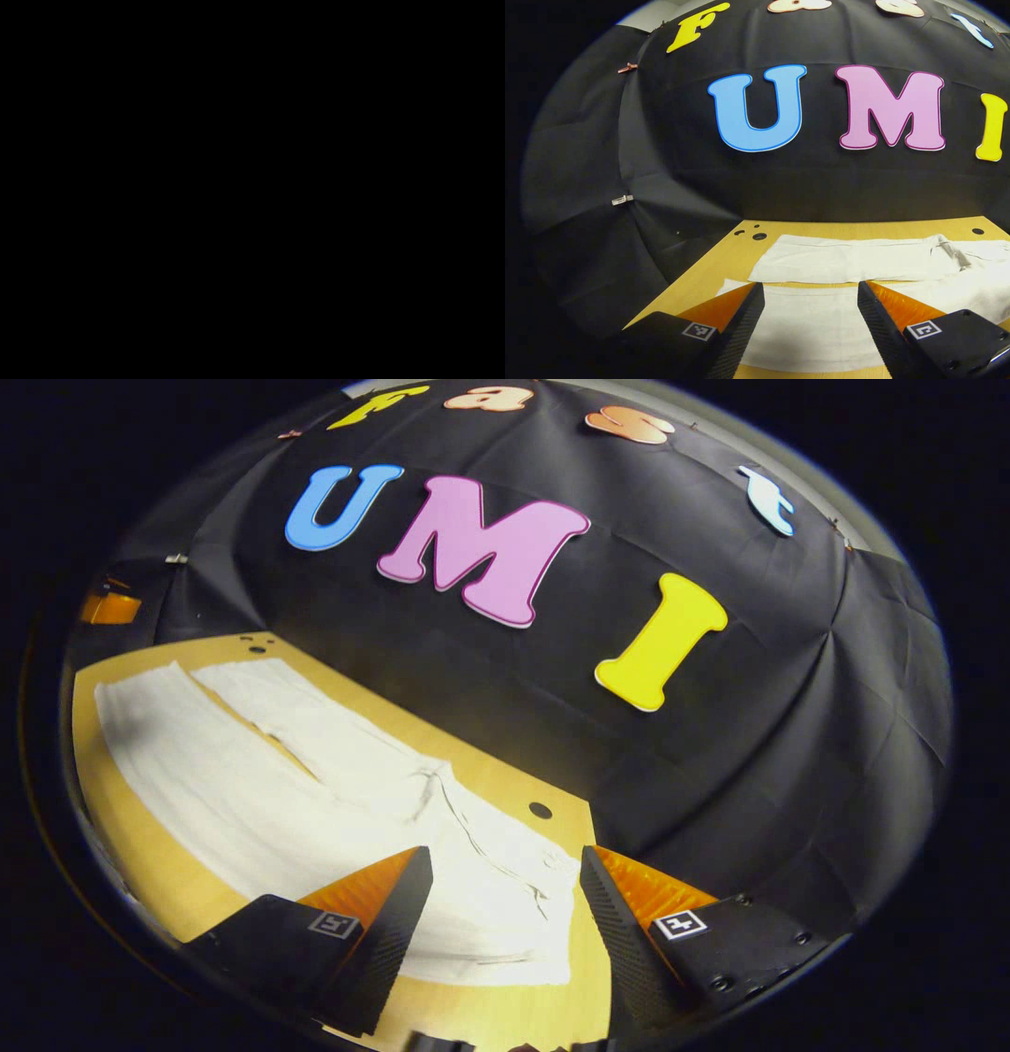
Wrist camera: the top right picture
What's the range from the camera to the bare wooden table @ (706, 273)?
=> Approx. 0.519 m
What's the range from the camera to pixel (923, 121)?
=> Approx. 0.392 m
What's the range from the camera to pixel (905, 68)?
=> Approx. 0.351 m
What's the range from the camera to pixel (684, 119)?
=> Approx. 0.660 m
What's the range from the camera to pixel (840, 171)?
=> Approx. 0.578 m
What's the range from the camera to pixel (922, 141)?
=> Approx. 0.420 m
